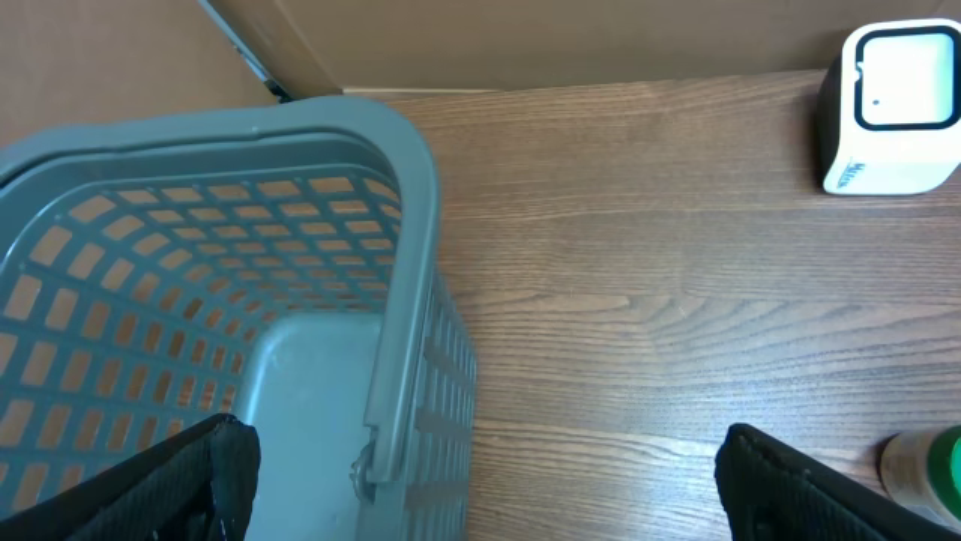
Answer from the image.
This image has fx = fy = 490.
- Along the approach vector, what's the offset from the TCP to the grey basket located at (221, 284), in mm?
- 301mm
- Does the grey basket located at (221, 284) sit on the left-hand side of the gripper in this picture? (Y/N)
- Y
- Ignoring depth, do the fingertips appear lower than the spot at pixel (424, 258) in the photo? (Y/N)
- Y
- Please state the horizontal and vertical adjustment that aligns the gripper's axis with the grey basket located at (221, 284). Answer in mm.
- 225mm to the left / 122mm down
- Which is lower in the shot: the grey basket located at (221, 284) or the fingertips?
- the fingertips
